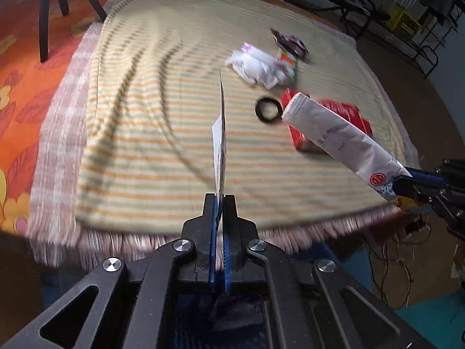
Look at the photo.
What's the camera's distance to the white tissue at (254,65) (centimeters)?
27.2 cm.
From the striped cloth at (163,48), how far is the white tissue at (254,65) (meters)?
0.125 m.
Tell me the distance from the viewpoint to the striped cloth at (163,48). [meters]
0.281 m.
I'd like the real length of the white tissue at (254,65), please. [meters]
0.083 m.
